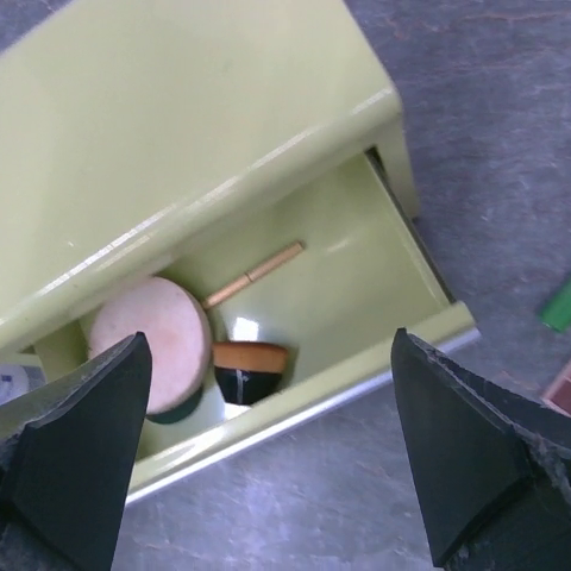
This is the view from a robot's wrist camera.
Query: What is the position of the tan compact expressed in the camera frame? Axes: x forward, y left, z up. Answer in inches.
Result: (13.2, 3.1, -0.9)
